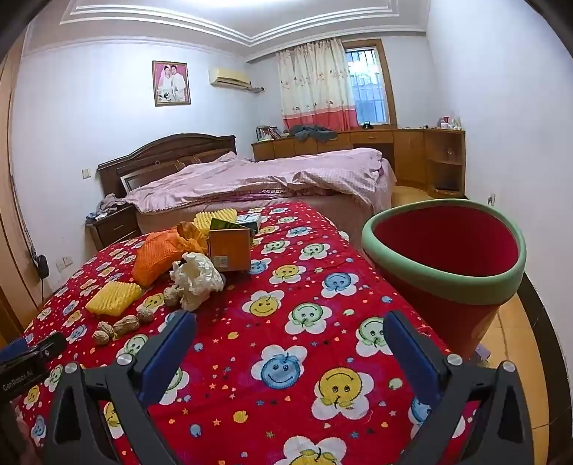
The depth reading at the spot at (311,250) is 28 centimeters.
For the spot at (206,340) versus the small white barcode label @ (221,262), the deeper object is the small white barcode label @ (221,262).
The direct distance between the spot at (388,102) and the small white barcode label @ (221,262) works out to 367 centimeters.
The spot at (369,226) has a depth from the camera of 29 centimeters.
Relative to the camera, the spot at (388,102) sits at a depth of 281 centimeters.
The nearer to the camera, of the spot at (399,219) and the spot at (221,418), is the spot at (221,418).
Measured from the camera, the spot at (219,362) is 14 centimeters away.
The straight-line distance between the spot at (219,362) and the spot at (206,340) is 3 centimeters.
